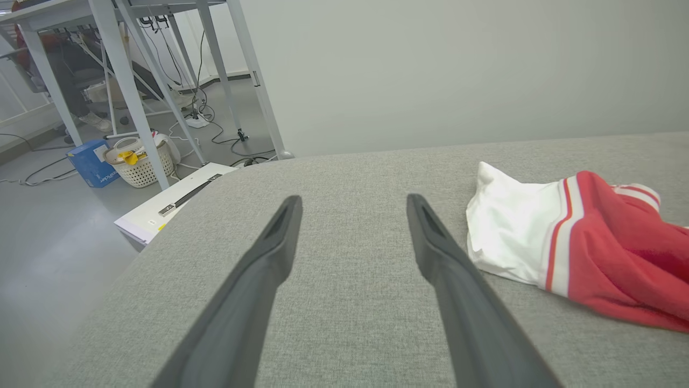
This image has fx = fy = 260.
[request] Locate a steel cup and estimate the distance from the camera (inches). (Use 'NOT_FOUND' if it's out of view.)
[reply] NOT_FOUND
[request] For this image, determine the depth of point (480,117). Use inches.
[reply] 20.9 in
